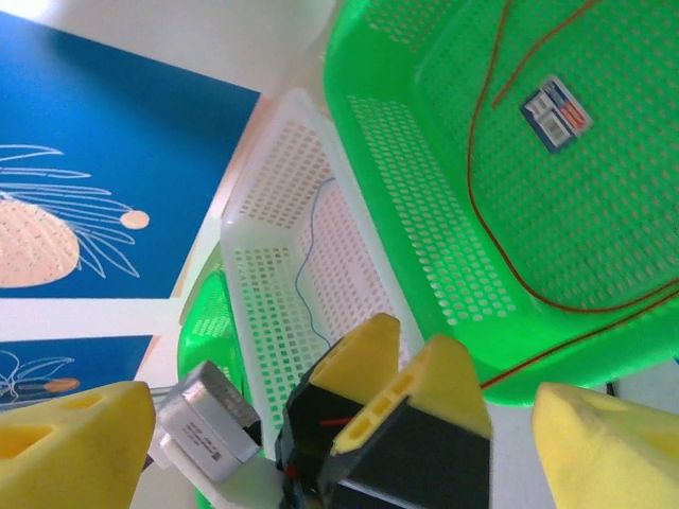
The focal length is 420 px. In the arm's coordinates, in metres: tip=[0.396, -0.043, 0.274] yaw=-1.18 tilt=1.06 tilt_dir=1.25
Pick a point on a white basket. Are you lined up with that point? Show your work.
White basket: pixel (347, 285)
Spot straight below the gripper: (628, 358)
Offset right in the image ≈ -0.326 m
Offset up in the image ≈ 0.053 m
Image right, in the arm's axes = (cos(yaw), sin(yaw)) = (cos(-1.18), sin(-1.18)) = (0.381, -0.925)
Image up, in the arm's axes = (-sin(yaw), cos(yaw)) = (0.925, 0.381)
Move = offset right · image right + offset up · image up = -0.326 · (0.381, -0.925) + 0.053 · (0.925, 0.381) = (-0.075, 0.322) m
Target = tip + move = (0.396, -0.043) + (-0.075, 0.322) = (0.321, 0.279) m
Length of the move = √((-0.075)² + 0.322²) = 0.331 m
Lined up (within 0.02 m)? 0.331 ≥ 0.02, so no
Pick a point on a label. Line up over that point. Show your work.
Label: pixel (553, 111)
Spot straight below the gripper: (628, 358)
Offset right in the image ≈ -0.066 m
Offset up in the image ≈ 0.173 m
Image right, in the arm's axes = (cos(yaw), sin(yaw)) = (cos(-1.18), sin(-1.18)) = (0.381, -0.925)
Image up, in the arm's axes = (-sin(yaw), cos(yaw)) = (0.925, 0.381)
Move = offset right · image right + offset up · image up = -0.066 · (0.381, -0.925) + 0.173 · (0.925, 0.381) = (0.135, 0.127) m
Target = tip + move = (0.396, -0.043) + (0.135, 0.127) = (0.531, 0.084) m
Length of the move = √(0.135² + 0.127²) = 0.185 m
Lined up before the move (within 0.02 m)? 0.185 ≥ 0.02, so no
